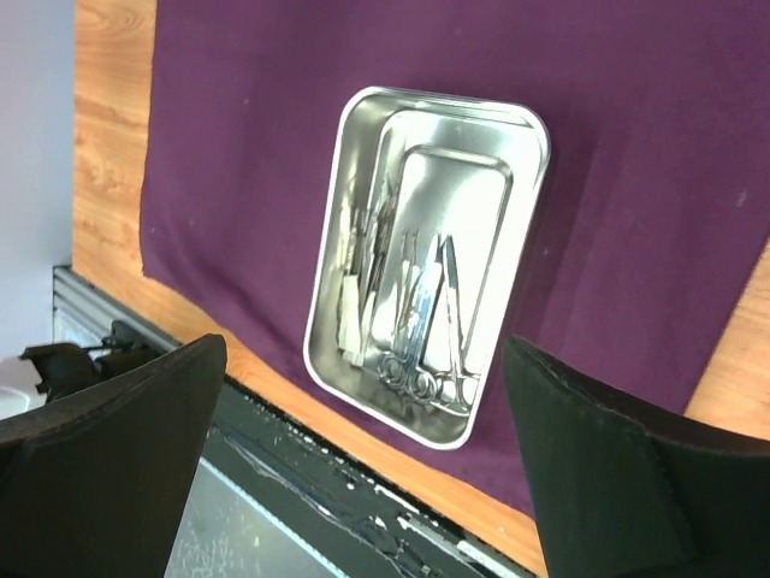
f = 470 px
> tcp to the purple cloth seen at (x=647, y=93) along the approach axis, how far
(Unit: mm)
183 mm
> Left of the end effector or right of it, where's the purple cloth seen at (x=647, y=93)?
right
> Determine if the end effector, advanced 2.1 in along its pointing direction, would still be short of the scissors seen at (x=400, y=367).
yep
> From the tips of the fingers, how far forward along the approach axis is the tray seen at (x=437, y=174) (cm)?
22 cm
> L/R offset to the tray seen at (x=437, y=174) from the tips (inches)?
right: 2 in
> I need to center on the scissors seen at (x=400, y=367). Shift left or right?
right
